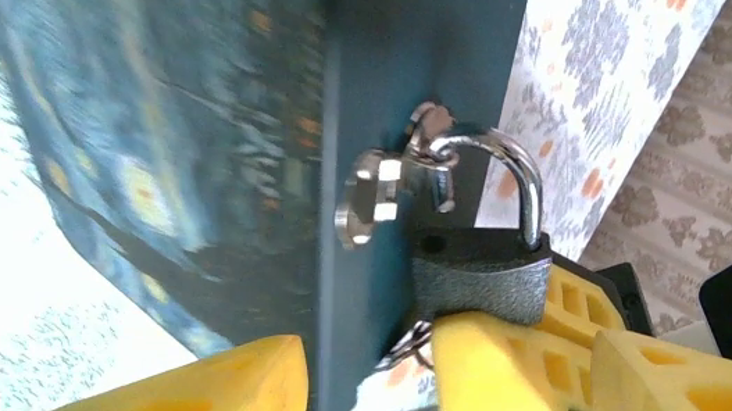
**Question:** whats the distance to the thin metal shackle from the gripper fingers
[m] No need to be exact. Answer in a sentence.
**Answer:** Measured at the fingertips, my distance to the thin metal shackle is 0.05 metres.

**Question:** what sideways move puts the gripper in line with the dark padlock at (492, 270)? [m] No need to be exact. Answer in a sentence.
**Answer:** To be in line with the dark padlock at (492, 270), the fingertips should slide 0.01 metres to the right.

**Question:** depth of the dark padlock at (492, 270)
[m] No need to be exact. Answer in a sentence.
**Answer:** The camera depth at the dark padlock at (492, 270) is 0.12 metres.

